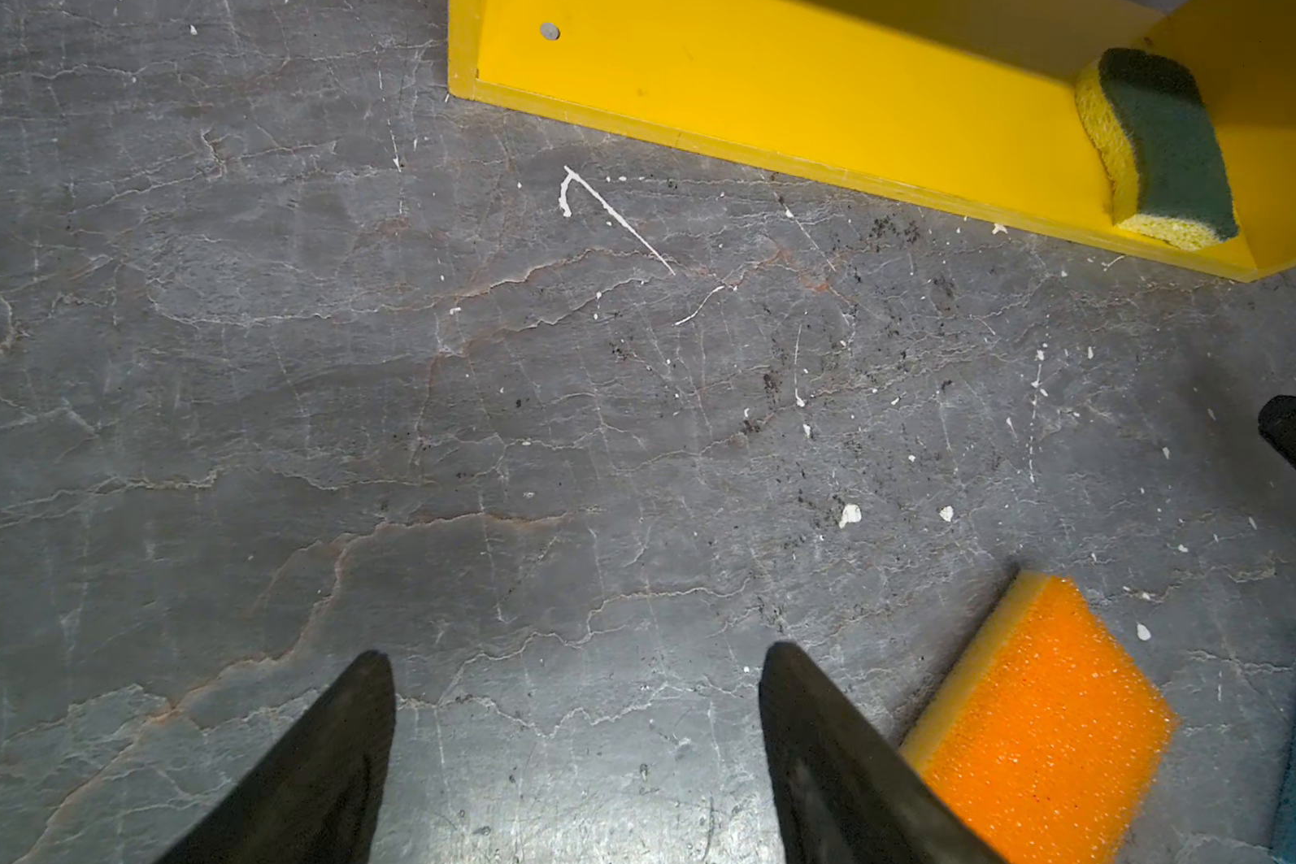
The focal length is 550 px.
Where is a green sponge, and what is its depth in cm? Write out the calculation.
Pixel: (1137, 93)
Endpoints: (1123, 49), (1187, 249)
Apparent span = sqrt((1187 - 1123)**2 + (249 - 49)**2) = 210 px
Real span ~ 12.2 cm
Depth = focal length * real span / apparent span = 550 * 12.2 / 210 = 32.0 cm
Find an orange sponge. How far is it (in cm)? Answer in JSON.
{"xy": [1039, 736], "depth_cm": 21.0}
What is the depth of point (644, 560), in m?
0.21
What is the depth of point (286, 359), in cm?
20.5
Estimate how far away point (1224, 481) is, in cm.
30.0
